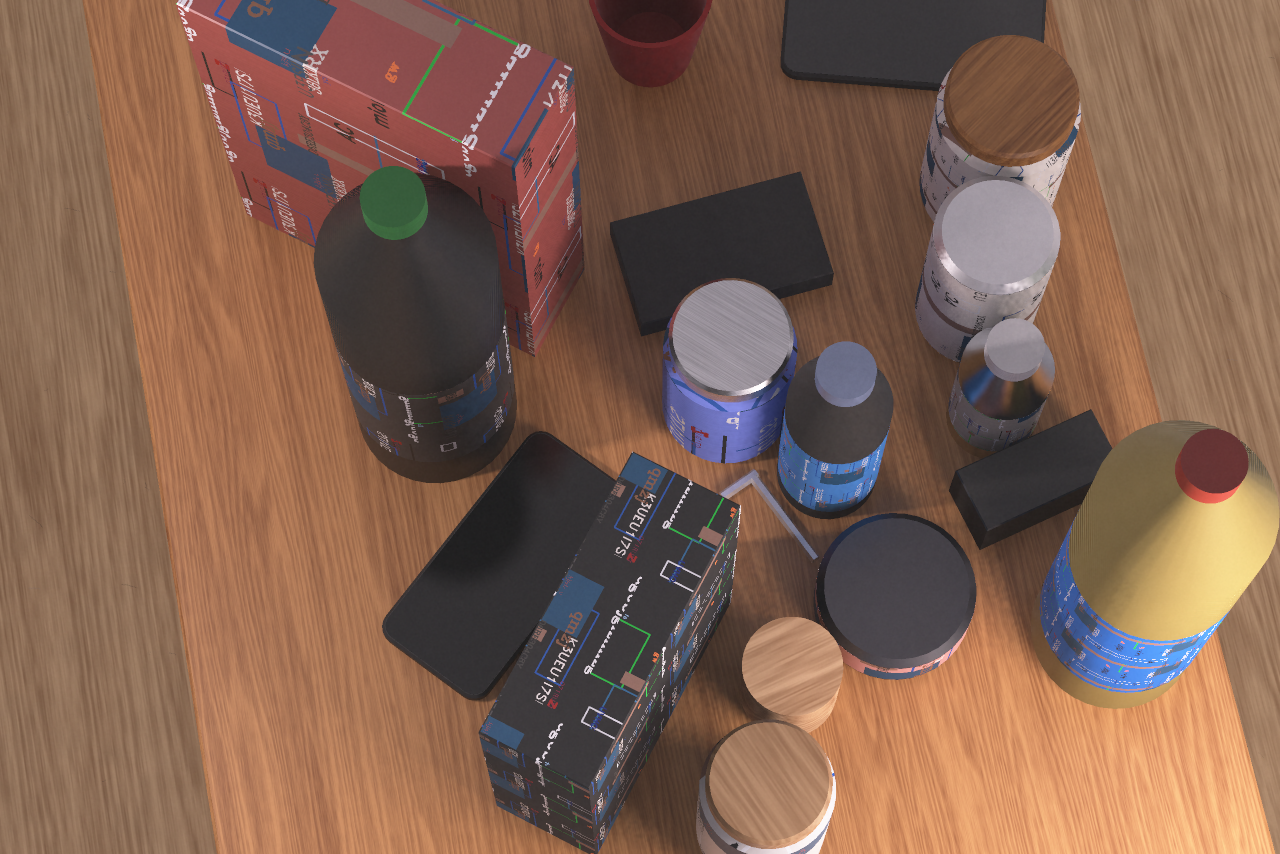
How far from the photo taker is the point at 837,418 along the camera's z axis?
1532 millimetres

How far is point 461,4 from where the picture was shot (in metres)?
1.761

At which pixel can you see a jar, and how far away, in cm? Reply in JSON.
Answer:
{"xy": [1002, 119], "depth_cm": 159.8}

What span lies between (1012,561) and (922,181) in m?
0.218

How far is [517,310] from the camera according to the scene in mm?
1634

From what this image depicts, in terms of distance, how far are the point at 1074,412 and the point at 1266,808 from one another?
0.986 metres

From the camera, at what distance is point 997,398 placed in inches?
62.73

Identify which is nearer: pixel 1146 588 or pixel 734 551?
pixel 1146 588

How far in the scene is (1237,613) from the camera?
2.623m

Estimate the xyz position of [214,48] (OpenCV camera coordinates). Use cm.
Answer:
(-20.7, -18.4, 149.2)

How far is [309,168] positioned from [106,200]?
1.191m

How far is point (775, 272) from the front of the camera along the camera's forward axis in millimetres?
1690

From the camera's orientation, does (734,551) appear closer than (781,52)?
Yes

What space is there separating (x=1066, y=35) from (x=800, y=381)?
131.4 cm

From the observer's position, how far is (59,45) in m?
2.784

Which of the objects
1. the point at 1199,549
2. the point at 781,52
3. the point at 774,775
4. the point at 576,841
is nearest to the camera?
the point at 1199,549

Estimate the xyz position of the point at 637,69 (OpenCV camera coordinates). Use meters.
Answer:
(-0.001, -0.200, 1.714)

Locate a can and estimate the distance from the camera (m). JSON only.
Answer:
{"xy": [895, 595], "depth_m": 1.620}

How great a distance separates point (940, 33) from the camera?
1746mm
